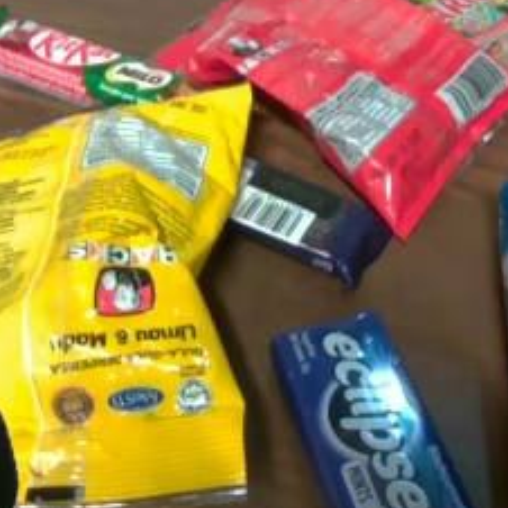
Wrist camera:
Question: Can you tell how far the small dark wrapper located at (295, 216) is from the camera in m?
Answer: around 0.280 m

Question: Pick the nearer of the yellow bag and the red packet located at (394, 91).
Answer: the yellow bag

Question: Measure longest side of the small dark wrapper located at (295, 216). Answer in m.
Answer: around 0.058 m

